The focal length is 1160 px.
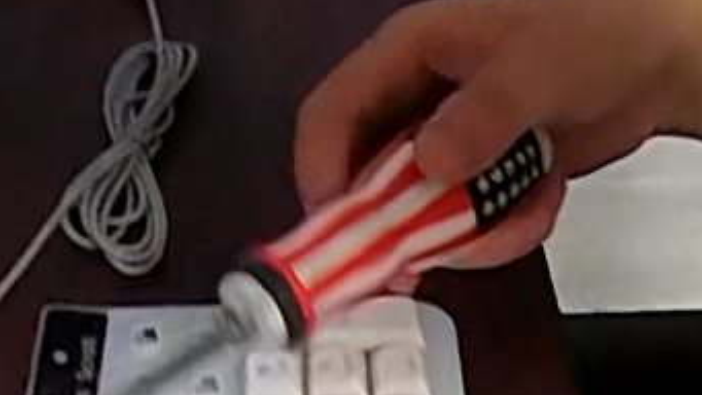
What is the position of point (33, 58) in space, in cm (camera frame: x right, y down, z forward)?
(-16.4, -7.2, 60.7)

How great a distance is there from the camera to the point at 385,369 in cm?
33.6

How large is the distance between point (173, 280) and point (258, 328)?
125 mm

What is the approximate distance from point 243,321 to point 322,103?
0.261 feet

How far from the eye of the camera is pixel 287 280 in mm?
265

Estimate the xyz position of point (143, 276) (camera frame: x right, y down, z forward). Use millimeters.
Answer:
(-68, 26, 383)

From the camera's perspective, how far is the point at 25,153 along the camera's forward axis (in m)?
0.451

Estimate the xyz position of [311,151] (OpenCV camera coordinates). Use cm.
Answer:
(-1.0, -1.2, 31.4)

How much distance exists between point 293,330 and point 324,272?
15mm

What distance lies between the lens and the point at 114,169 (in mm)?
405

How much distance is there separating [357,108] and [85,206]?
0.392 ft

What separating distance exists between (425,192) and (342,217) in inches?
0.88

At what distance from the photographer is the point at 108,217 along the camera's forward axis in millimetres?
392

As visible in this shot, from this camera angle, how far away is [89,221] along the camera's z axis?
1.275ft

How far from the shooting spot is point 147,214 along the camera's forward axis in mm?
398

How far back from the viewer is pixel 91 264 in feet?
1.244

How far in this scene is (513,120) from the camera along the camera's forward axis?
0.964 ft
